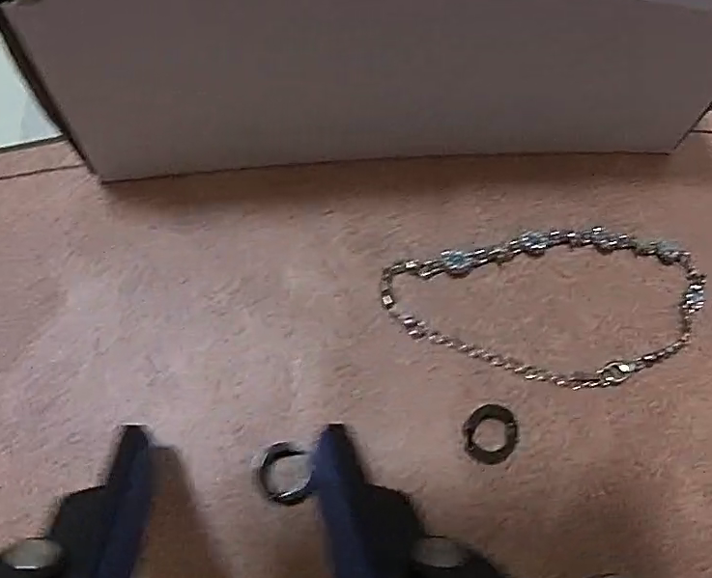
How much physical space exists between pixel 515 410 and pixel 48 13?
0.133 m

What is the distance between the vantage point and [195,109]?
0.417 ft

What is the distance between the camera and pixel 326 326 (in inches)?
5.57

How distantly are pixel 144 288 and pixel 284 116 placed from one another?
5.5 centimetres

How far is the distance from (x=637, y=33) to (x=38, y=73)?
13.5cm

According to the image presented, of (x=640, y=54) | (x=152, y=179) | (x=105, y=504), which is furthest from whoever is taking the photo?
(x=152, y=179)

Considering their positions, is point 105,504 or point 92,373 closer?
point 105,504

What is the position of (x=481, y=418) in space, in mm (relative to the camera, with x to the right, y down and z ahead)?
(30, 30, 135)

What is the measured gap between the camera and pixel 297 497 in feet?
0.415

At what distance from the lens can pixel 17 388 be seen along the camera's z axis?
0.128 metres

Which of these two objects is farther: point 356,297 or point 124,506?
point 356,297

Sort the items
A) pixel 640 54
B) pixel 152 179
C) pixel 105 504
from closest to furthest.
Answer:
pixel 105 504 < pixel 640 54 < pixel 152 179

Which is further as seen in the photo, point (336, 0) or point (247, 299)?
point (247, 299)

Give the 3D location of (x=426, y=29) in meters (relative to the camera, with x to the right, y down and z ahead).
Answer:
(0.016, -0.053, 0.113)

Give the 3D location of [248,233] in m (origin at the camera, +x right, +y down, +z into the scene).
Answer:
(-0.027, -0.014, 0.149)

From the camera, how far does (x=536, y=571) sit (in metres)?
0.125

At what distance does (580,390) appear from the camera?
142mm

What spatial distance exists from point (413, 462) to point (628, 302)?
0.074 metres

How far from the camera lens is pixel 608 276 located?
6.06 inches

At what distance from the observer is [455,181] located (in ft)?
0.523

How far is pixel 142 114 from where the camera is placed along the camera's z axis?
12.5 cm

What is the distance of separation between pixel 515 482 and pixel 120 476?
8.9cm
